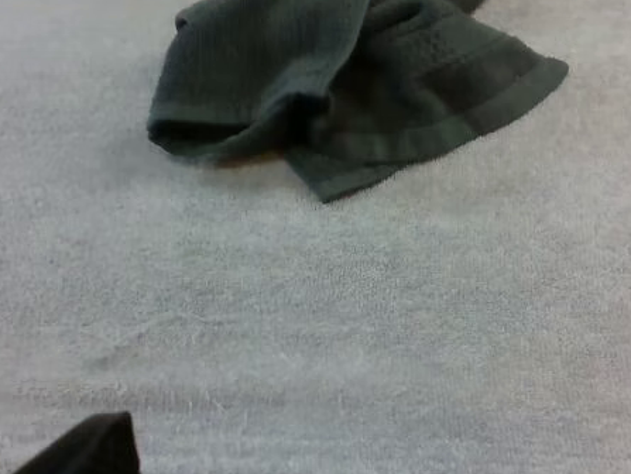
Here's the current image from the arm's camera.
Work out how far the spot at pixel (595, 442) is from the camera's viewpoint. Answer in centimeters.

35.9

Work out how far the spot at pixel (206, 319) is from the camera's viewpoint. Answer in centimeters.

44.2

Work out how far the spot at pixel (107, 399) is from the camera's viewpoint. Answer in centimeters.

41.3

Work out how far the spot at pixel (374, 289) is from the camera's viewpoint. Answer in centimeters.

44.0

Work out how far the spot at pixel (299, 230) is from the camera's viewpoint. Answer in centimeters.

48.0

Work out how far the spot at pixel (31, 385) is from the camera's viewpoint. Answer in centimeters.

42.7

